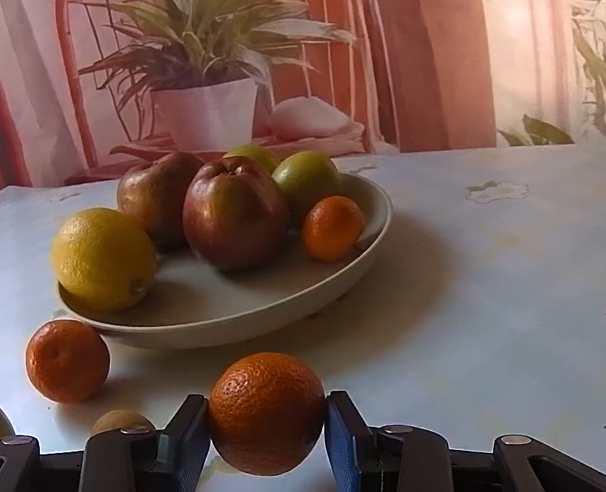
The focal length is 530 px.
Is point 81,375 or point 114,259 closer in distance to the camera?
point 81,375

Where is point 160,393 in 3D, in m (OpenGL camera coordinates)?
(-0.062, -0.065, -0.225)

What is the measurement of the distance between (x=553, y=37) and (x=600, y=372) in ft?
1.398

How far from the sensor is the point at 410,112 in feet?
1.865

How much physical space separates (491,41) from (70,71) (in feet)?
1.697

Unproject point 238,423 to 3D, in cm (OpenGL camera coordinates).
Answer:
(-1.5, -4.3, -12.6)

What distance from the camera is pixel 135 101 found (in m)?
0.643

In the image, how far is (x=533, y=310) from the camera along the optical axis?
0.228 metres

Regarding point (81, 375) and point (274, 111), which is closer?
point (81, 375)

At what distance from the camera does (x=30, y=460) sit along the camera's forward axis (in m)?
0.076

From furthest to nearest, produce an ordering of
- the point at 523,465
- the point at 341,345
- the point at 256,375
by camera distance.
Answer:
the point at 341,345 → the point at 256,375 → the point at 523,465

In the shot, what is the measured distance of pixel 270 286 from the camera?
0.283 m

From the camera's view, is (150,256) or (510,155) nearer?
(150,256)

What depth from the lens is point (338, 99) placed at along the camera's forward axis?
573 millimetres

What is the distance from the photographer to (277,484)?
0.170 m

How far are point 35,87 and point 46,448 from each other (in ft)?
2.024

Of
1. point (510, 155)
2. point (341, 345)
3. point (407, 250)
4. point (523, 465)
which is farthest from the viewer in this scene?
point (510, 155)

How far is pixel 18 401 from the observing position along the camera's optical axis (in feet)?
0.766

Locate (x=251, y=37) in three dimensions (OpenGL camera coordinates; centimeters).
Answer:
(-5.4, 23.0, -56.1)

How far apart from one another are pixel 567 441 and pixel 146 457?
0.459ft

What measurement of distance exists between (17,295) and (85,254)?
0.121 meters

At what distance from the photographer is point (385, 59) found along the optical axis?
1.783ft

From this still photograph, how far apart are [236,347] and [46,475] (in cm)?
16.8
